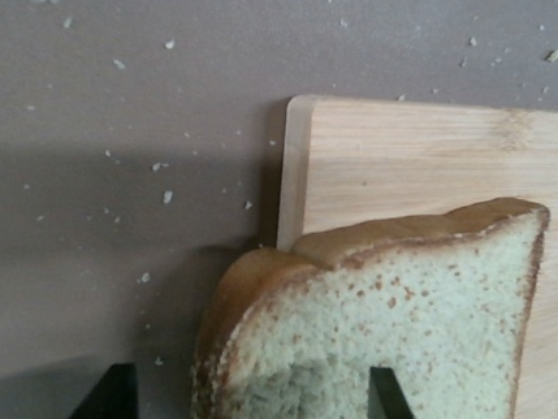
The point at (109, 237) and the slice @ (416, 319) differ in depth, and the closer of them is the point at (109, 237).
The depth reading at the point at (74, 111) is 0.139 m.
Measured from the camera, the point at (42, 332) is 0.150 m away.
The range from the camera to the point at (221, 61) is 0.155 m.
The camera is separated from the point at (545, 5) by 0.214 m.
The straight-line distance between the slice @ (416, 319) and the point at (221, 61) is 0.109 m.
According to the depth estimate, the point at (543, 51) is 0.221 m from the camera.
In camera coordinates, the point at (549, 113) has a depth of 0.209 m.
